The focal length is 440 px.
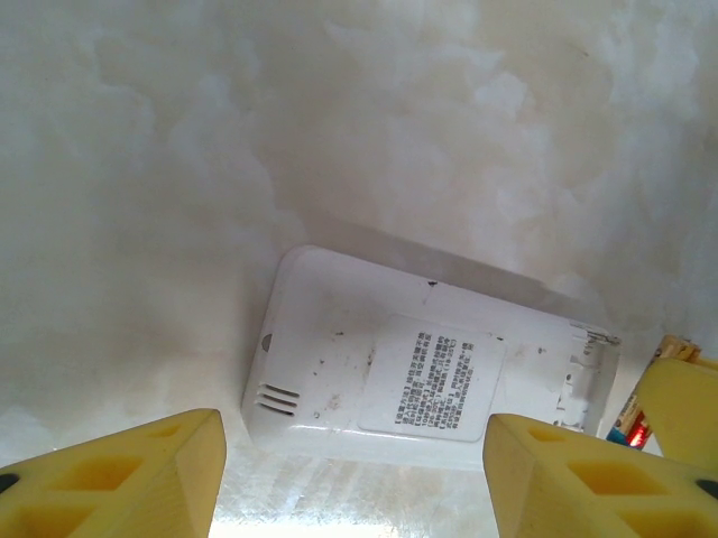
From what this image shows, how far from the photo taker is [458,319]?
0.401 feet

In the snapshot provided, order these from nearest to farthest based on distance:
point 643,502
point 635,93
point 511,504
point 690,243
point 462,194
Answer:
point 643,502 < point 511,504 < point 462,194 < point 635,93 < point 690,243

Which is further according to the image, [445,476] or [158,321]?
[445,476]

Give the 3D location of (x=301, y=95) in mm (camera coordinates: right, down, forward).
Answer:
(-13, -47, 117)

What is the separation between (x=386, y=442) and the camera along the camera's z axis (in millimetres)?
116

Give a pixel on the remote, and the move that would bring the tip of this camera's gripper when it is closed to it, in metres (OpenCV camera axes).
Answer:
(325, 348), offset (-0.007, -0.016, 0.015)

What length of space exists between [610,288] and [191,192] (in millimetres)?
156

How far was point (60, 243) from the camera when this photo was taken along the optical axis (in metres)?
0.099

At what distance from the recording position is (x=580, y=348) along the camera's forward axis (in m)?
0.142

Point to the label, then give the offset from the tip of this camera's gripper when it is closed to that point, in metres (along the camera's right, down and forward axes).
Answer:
[434, 385], offset (0.022, -0.004, 0.026)

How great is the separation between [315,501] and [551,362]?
8.3cm

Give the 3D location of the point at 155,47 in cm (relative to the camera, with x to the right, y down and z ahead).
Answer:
(-4.6, -5.3, 10.2)

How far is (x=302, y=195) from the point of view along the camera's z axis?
119mm

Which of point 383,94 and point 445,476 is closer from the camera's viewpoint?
point 383,94

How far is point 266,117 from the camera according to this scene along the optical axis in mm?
114

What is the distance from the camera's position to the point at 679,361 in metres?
0.130

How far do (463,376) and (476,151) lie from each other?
7.0 centimetres

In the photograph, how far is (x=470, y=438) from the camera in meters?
0.127
